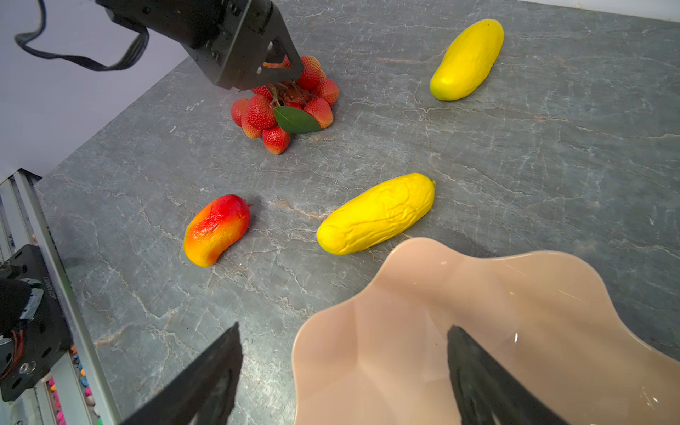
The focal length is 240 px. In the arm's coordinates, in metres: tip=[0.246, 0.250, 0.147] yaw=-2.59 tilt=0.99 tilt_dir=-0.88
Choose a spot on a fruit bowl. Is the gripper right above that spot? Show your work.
Fruit bowl: at (516, 294)
Where the gripper would land: (370, 344)
Offset right in the image ≈ 0.107 m
Offset up in the image ≈ 0.027 m
Image right, in the arm's axes = (cos(yaw), sin(yaw)) = (cos(-2.59), sin(-2.59)) = (-0.852, -0.524)
Image up, in the arm's axes = (-sin(yaw), cos(yaw)) = (0.524, -0.852)
Move = offset right · image right + offset up · image up = 0.107 · (-0.852, -0.524) + 0.027 · (0.524, -0.852) = (-0.077, -0.079) m
New position = tip + move = (0.246, 0.250) + (-0.077, -0.079) = (0.169, 0.171) m
Length of the move = √((-0.077)² + (-0.079)²) = 0.110 m
Lined up (within 0.02 m)? 0.110 ≥ 0.02, so no
